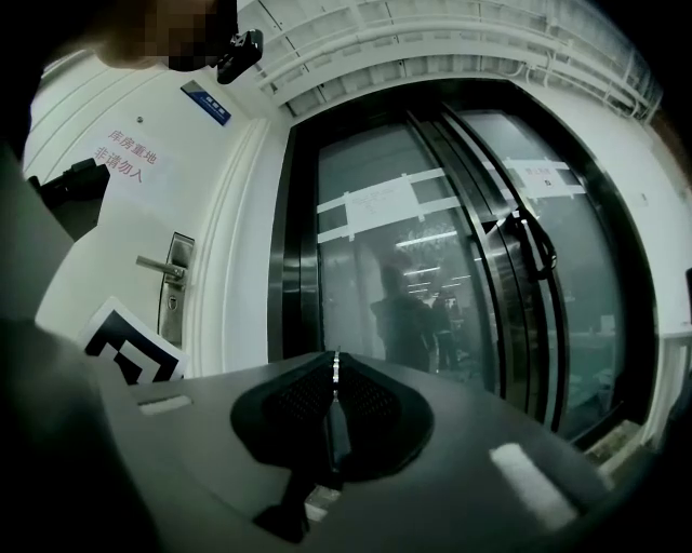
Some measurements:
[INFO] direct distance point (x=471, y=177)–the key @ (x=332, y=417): 116.1 cm.
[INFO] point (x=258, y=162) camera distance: 68.0 cm.
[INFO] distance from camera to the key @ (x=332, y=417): 52.8 cm.
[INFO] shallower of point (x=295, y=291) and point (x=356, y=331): Point (x=356, y=331).
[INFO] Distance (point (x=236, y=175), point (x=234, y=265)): 38.6 cm.
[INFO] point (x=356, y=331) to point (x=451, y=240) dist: 49.5 cm.
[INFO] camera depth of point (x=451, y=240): 53.6 cm.
